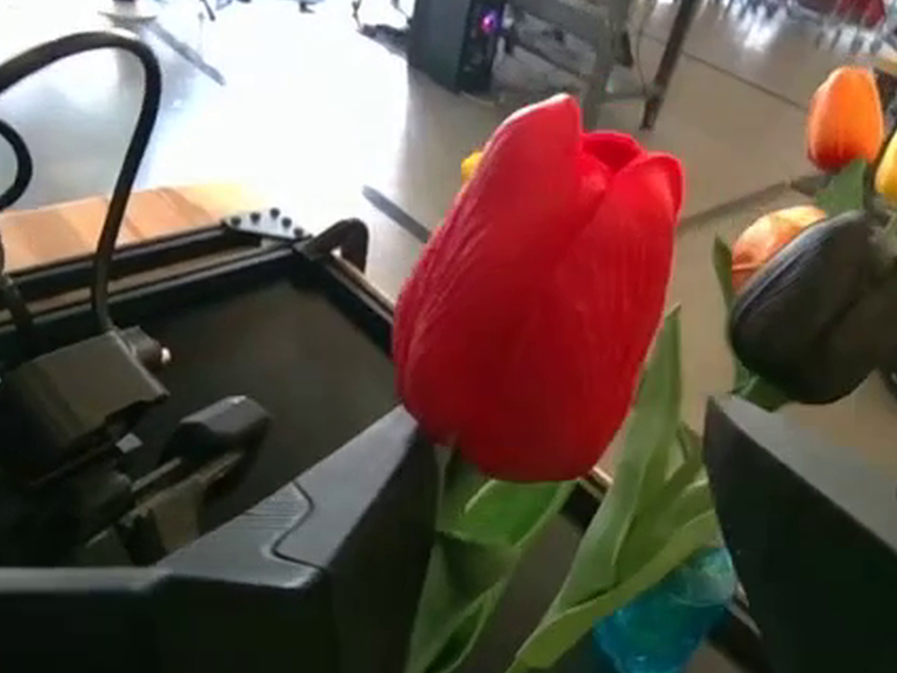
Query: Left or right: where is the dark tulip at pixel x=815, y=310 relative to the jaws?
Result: Right, as far as I can tell.
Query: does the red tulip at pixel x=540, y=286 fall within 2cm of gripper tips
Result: No
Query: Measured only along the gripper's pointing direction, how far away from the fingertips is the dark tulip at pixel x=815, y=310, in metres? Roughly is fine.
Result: It's 0.04m.
